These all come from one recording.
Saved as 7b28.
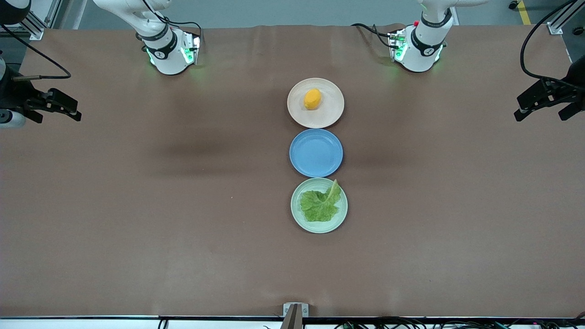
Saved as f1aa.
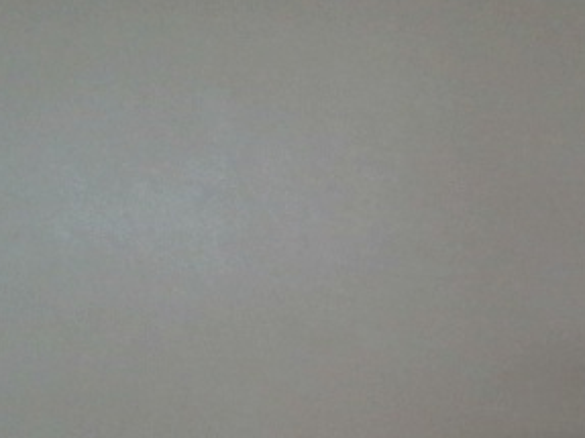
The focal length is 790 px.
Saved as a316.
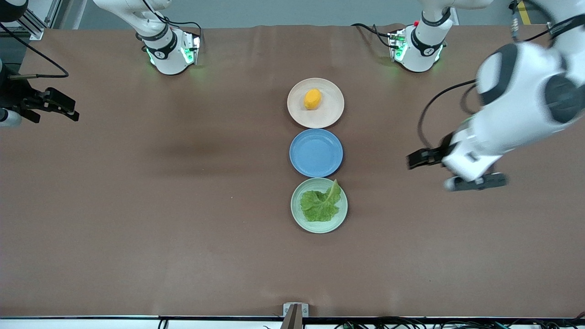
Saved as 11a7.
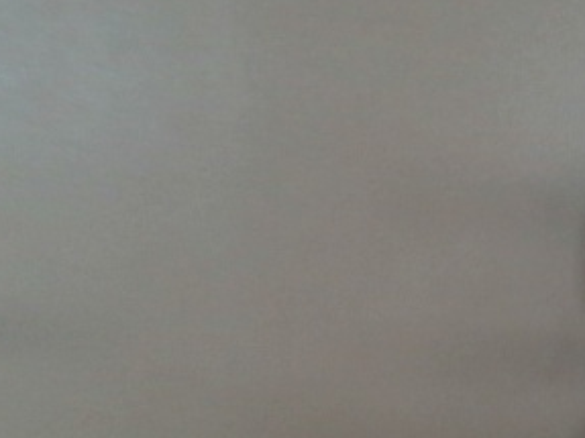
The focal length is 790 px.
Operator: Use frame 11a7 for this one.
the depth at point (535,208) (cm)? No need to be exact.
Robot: approx. 48 centimeters
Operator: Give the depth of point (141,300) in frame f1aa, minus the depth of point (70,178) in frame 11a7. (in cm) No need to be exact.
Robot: 19 centimeters
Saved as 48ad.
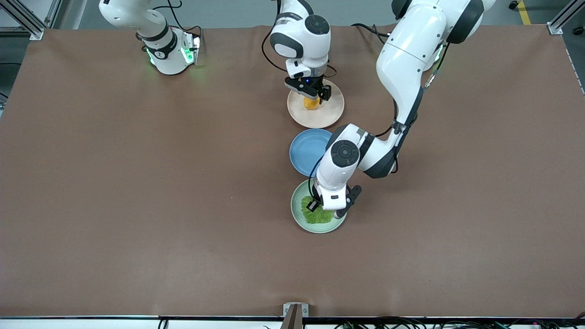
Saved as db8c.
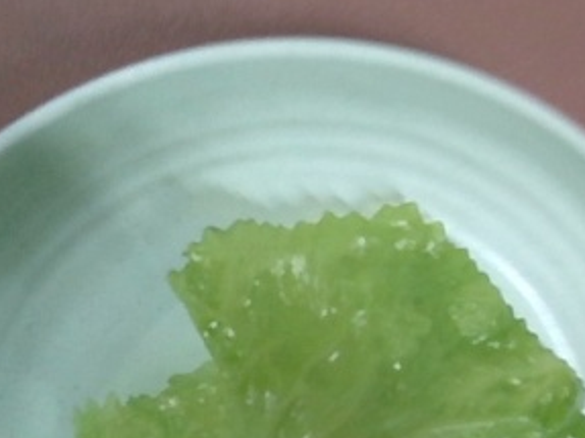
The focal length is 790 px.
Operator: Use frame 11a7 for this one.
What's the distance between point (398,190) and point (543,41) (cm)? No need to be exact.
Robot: approx. 12 centimeters
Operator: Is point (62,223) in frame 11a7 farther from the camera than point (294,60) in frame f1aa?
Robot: no
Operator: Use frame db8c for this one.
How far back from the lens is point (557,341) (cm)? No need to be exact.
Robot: approx. 18 centimeters
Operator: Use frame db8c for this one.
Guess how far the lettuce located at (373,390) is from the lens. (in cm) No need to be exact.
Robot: approx. 16 centimeters
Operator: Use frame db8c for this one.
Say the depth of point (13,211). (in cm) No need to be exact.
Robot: approx. 17 centimeters
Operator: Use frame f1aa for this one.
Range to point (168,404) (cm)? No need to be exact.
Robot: approx. 67 centimeters
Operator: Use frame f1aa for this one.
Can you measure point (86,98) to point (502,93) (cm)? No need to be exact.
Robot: approx. 34 centimeters
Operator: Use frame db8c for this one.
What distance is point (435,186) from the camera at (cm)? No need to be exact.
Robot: approx. 17 centimeters
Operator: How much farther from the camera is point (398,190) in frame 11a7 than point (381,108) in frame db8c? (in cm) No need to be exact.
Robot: 31 centimeters
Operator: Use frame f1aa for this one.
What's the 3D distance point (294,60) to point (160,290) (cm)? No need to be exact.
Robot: approx. 22 centimeters
